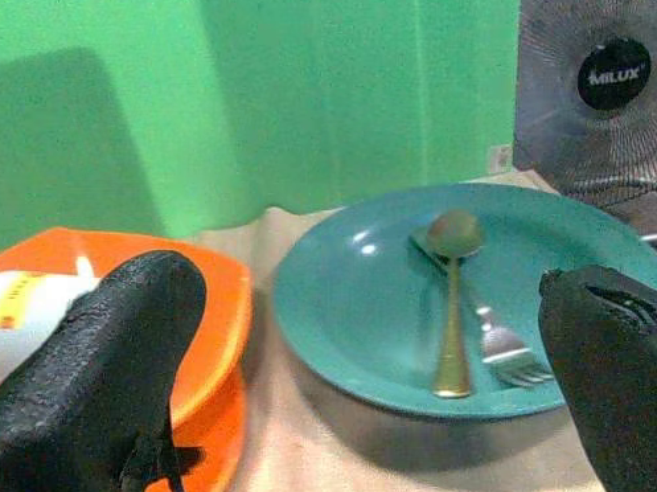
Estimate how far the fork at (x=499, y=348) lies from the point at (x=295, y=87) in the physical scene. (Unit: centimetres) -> It's about 26.5 centimetres.
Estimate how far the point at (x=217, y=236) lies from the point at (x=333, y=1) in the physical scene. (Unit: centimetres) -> It's about 22.1 centimetres.
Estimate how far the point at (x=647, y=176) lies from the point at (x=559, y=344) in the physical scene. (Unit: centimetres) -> It's about 89.8 centimetres.
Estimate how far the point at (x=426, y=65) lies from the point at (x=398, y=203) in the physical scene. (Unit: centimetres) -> It's about 12.3 centimetres.
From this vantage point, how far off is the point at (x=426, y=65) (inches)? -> Approximately 17.7 inches.
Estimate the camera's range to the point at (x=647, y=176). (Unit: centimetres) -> 85.2 centimetres from the camera.
